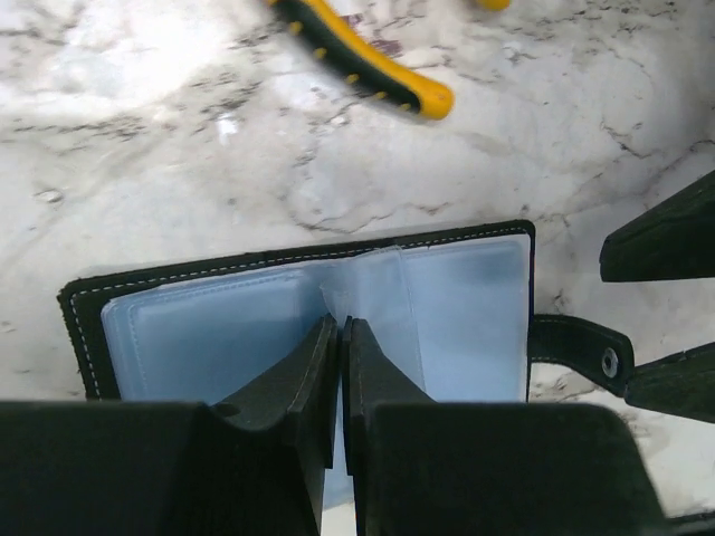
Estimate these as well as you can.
**Question:** distance from camera to the surface at (615,181)? I need it in mm.
**Answer:** 178

**Question:** Give me the depth of the surface at (363,313). I need it in mm.
**Answer:** 152

**Question:** Compute the depth of the surface at (259,191) in camera coordinates. I need it in mm.
**Answer:** 138

**Question:** Which is more close to camera, the surface at (276,507) or the surface at (315,98)?
**Answer:** surface at (276,507)

